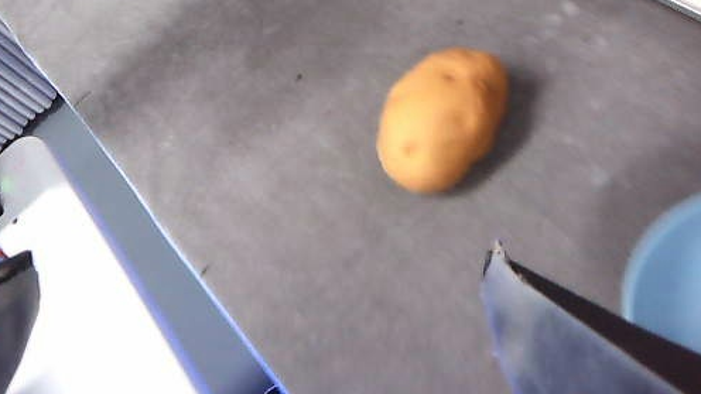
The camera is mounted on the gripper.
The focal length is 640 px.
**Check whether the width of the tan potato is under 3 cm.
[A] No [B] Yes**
A

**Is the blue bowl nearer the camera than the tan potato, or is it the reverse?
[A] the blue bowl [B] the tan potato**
A

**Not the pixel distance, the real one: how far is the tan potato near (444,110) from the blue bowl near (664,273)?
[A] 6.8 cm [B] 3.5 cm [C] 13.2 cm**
C

